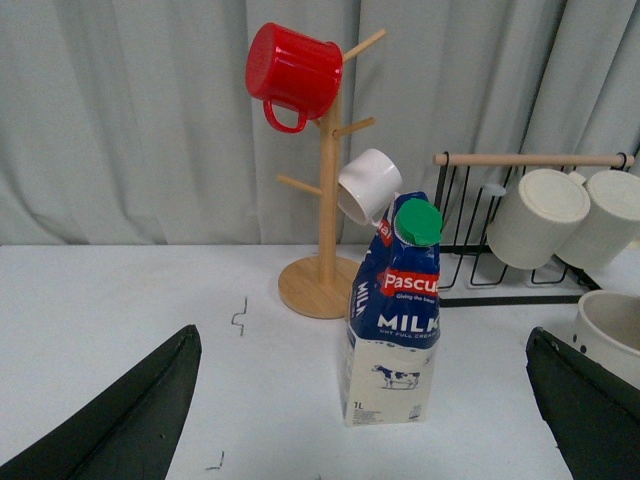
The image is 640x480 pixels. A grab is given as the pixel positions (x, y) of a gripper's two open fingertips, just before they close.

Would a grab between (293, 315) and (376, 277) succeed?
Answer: No

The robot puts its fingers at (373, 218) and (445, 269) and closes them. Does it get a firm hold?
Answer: Yes

